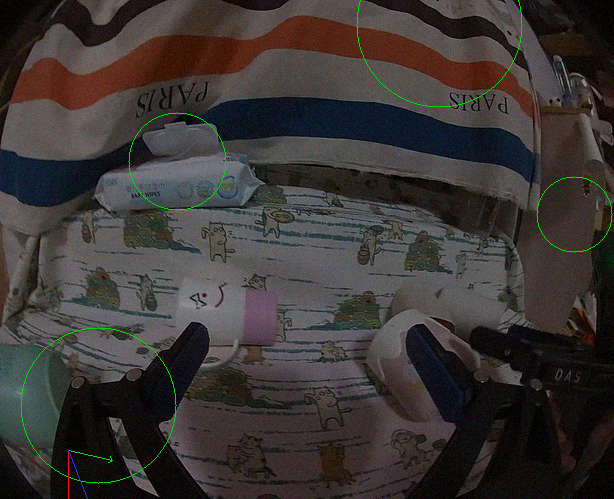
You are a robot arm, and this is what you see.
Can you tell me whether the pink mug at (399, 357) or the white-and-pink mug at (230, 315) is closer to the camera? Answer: the pink mug
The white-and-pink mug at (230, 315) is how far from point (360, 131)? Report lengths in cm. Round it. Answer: roughly 30 cm
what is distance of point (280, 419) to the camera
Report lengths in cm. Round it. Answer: roughly 17 cm
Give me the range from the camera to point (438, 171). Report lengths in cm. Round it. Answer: roughly 34 cm
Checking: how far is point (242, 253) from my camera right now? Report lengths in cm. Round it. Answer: roughly 28 cm
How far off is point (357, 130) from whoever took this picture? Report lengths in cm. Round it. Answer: roughly 30 cm
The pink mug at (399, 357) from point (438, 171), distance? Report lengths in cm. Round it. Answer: roughly 32 cm
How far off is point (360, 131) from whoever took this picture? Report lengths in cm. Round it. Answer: roughly 30 cm
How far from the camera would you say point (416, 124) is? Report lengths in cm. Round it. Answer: roughly 30 cm
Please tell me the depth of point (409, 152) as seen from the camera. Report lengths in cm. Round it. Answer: roughly 32 cm
